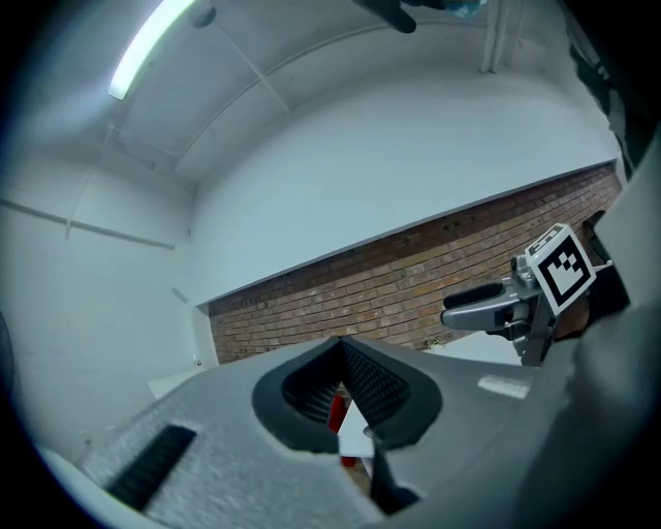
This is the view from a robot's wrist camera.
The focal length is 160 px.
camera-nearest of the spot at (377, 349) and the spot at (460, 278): spot at (377, 349)
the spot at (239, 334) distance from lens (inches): 48
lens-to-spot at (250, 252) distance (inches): 42
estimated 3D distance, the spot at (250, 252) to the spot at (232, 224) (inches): 15
